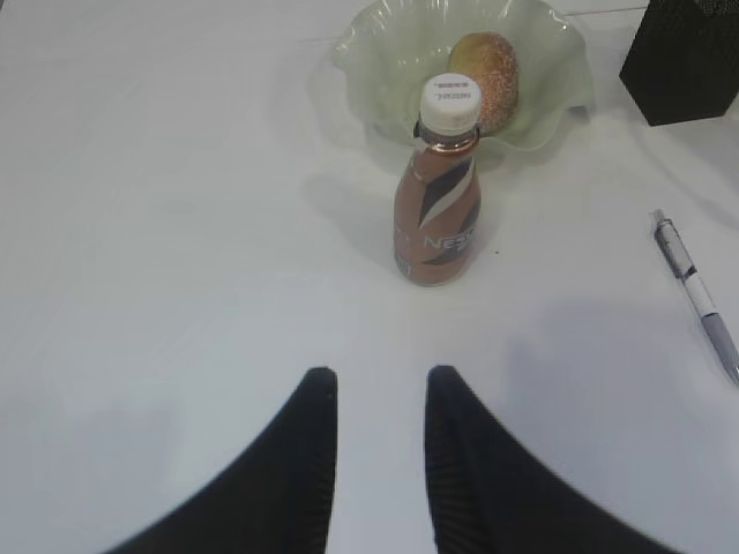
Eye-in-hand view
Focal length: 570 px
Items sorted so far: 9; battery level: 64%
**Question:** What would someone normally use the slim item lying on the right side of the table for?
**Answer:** Writing

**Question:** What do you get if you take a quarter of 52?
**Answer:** A quarter of 52 is 13.

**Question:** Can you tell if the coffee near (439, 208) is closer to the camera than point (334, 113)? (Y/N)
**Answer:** Y

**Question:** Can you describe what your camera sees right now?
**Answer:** I see a white tabletop with a brown bottle with a white cap standing in front of a pale green, wavy-edged bowl that holds a brown, rounded item. A pen lies on the right, with a black boxy object in the top right corner. Two dark gripper fingers reach in from the bottom.

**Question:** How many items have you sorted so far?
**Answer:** 9 items

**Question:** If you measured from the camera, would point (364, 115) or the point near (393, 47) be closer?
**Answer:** point (364, 115)

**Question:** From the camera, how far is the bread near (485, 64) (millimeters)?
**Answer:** 469

